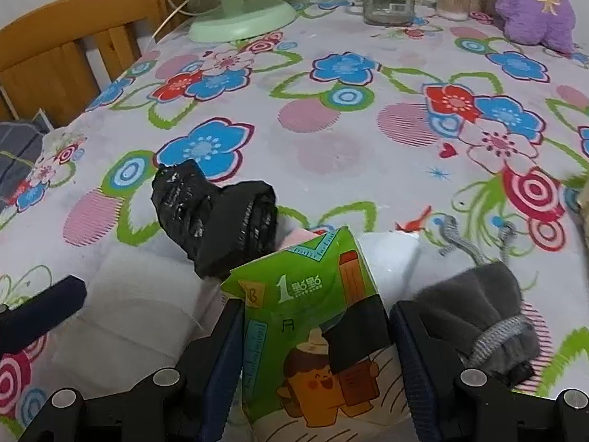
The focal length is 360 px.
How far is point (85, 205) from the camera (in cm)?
24.7
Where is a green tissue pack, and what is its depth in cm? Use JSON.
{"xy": [317, 332], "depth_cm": 11.2}
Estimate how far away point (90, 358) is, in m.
0.143
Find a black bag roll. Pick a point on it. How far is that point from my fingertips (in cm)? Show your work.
Where the fingertips would meet: at (322, 317), depth ≈ 12.9 cm
Black bag roll: at (218, 222), depth ≈ 17.3 cm
Forward = object depth - fingertip depth = 17.3 - 12.9 = 4.4 cm
Right of the fingertips ≈ -5.1 cm
Down from the fingertips ≈ -3.5 cm
Total distance = √(forward² + right² + down²) = √(4.4² + (-5.1)² + (-3.5)²) = 7.6 cm
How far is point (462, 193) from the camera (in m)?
0.227
